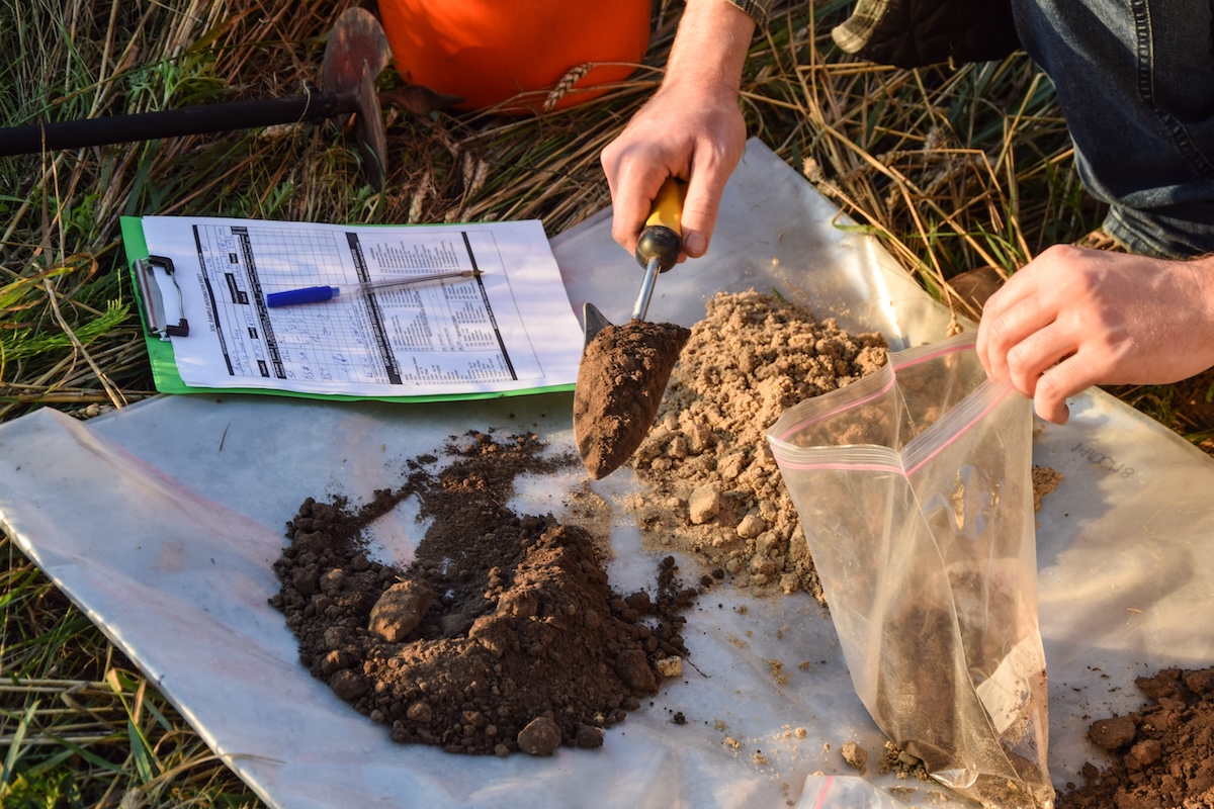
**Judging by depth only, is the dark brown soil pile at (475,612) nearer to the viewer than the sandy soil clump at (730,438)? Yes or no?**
yes

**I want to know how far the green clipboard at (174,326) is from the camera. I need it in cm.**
112.7 cm

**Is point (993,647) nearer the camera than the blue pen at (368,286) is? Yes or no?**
yes

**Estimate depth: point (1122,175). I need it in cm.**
113.9 cm

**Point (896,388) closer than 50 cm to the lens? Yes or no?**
no

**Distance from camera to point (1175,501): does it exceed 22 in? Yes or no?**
yes

